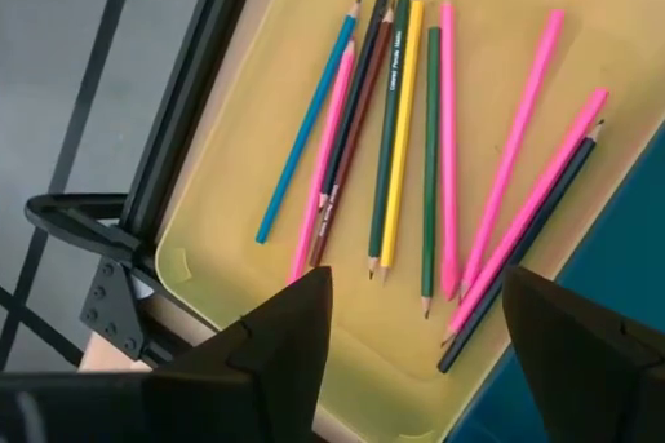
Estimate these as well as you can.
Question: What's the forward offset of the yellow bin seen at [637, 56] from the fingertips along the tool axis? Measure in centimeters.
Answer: 14.2

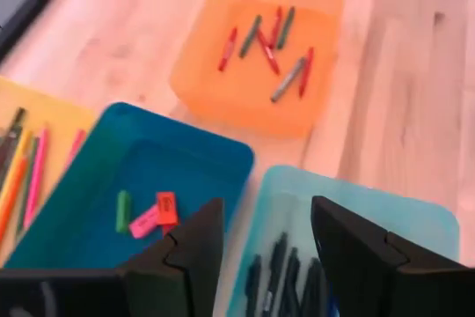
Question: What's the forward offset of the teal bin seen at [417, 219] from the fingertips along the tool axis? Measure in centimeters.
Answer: 19.0

